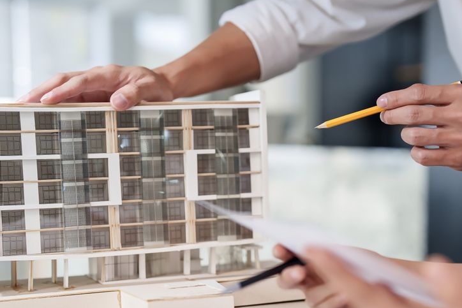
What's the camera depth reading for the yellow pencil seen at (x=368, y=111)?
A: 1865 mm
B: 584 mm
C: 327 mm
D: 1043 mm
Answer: D
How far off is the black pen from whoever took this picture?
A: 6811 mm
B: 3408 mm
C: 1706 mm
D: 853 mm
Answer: D
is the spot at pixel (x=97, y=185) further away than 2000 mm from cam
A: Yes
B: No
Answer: B
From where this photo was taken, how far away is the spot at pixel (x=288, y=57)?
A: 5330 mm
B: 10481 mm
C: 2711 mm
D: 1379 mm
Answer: D
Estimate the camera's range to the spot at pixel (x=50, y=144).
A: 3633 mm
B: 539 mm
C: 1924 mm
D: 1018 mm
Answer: D
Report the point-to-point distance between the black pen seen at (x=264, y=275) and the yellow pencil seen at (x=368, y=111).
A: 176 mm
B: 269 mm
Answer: B
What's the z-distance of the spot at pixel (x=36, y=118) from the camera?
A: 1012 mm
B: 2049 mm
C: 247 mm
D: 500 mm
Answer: A
